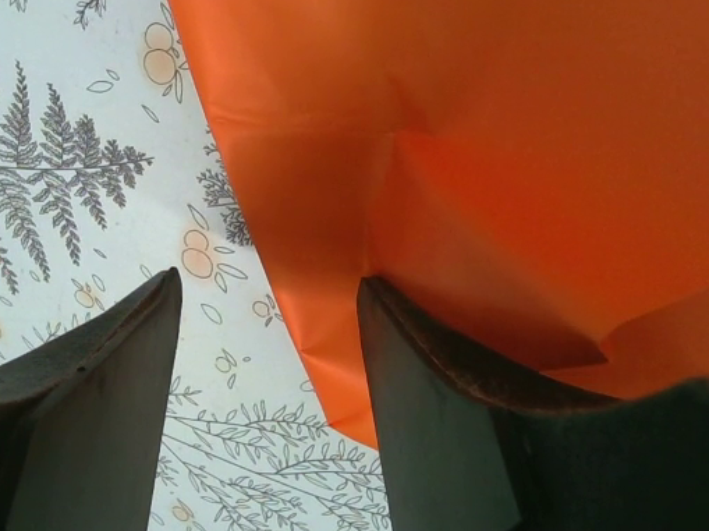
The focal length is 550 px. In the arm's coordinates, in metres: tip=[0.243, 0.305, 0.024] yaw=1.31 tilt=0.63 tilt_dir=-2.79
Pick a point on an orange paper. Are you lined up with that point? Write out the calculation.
Orange paper: at (456, 80)
Spot straight below the gripper: (280, 273)
Offset right in the image: about 0.042 m
Offset up in the image: about 0.057 m
Image right, in the arm's axes = (cos(yaw), sin(yaw)) = (cos(1.31), sin(1.31)) = (0.258, 0.966)
Image up, in the arm's axes = (-sin(yaw), cos(yaw)) = (-0.966, 0.258)
Move = offset right * image right + offset up * image up = 0.042 * (0.258, 0.966) + 0.057 * (-0.966, 0.258) = (-0.044, 0.055) m
Target = tip + move = (0.243, 0.305) + (-0.044, 0.055) = (0.199, 0.360) m
Length of the move = sqrt((-0.044)^2 + 0.055^2) = 0.070 m
Lined up (within 0.02 m)? 0.070 >= 0.02, so no
